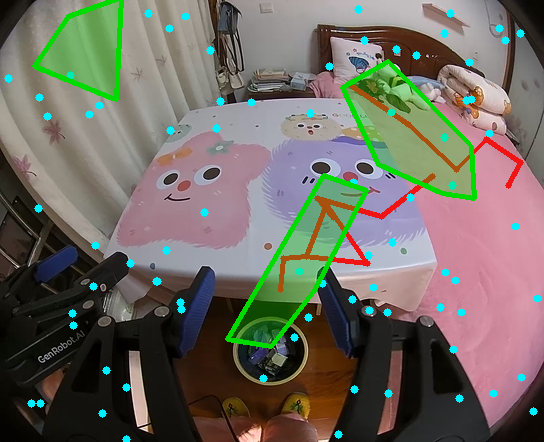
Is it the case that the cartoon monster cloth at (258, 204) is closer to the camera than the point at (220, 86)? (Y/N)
Y

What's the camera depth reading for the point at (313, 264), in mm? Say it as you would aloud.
Three hundred thirty-nine millimetres

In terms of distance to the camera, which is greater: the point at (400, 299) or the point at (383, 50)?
The point at (383, 50)

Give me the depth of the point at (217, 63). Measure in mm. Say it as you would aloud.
One thousand one hundred nine millimetres

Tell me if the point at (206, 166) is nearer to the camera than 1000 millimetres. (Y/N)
Y

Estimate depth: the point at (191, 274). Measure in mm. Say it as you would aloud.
Three hundred fifty-three millimetres

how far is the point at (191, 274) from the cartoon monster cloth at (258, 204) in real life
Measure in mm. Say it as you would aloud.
One hundred eighty-eight millimetres

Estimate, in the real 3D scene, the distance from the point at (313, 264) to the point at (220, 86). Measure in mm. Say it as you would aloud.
One thousand three hundred twenty-one millimetres

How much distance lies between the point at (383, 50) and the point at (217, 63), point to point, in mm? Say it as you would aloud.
One thousand two hundred eight millimetres

